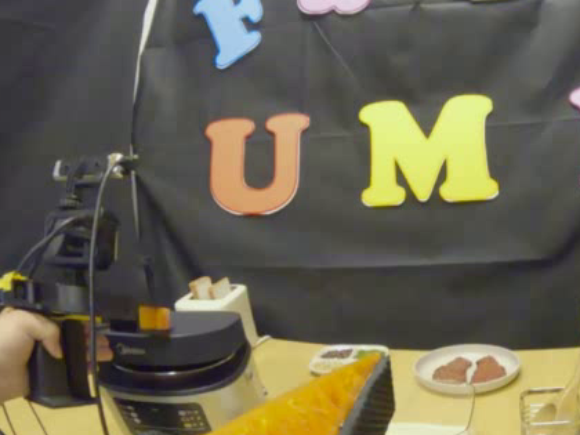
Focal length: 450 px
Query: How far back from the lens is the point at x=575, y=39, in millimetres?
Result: 848
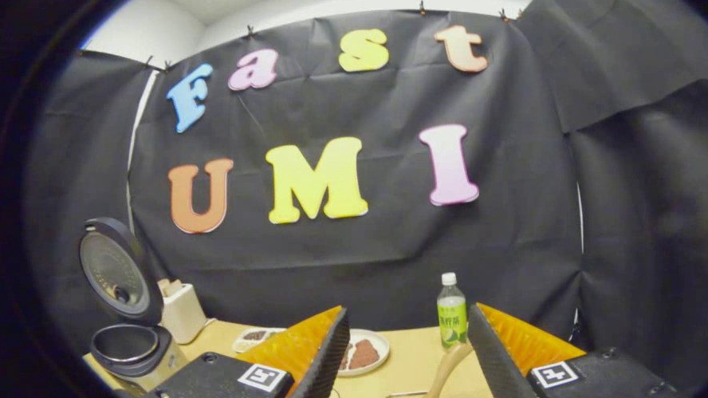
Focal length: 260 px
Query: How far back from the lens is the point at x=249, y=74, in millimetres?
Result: 900
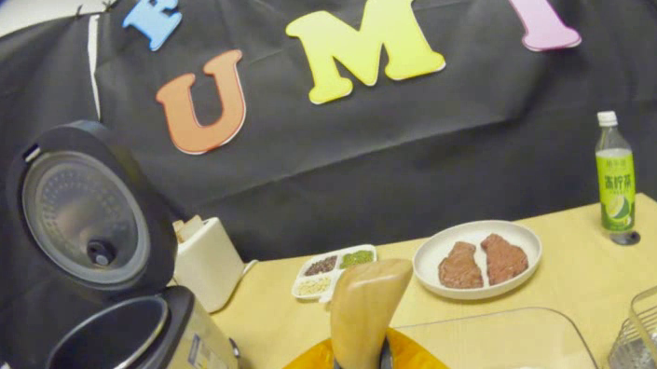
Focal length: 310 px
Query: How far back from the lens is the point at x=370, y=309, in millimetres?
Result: 95
